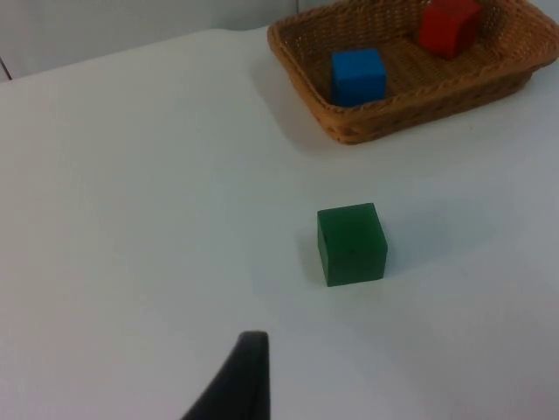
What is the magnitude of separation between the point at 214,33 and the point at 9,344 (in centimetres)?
47.4

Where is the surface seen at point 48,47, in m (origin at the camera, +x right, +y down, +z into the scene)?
(-0.293, -0.214, 0.675)

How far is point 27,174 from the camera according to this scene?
0.573 metres

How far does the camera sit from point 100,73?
686 millimetres

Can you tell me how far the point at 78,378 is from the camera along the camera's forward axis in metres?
0.422

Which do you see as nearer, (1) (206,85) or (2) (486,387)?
(2) (486,387)

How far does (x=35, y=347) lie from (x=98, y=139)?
25.3 cm

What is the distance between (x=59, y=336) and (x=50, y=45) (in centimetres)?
40.2

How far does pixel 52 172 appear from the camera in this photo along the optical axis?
0.573 meters

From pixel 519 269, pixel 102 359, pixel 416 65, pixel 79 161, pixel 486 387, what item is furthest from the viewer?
pixel 416 65

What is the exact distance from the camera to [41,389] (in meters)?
0.417

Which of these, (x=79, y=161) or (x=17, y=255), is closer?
(x=17, y=255)

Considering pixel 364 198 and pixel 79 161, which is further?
pixel 79 161

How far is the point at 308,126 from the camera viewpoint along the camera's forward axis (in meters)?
0.599

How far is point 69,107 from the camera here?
644 millimetres

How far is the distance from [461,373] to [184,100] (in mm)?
430

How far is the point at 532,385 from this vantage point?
0.399 meters

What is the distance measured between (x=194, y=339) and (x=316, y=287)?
0.112 meters

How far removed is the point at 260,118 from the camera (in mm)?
613

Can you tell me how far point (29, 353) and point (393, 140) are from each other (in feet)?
1.319

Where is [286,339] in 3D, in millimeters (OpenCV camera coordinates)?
(3, 97, 433)

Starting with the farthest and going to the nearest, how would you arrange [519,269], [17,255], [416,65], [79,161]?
[416,65] > [79,161] > [17,255] > [519,269]

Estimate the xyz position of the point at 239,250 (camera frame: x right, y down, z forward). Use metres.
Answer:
(-0.040, 0.029, 0.493)
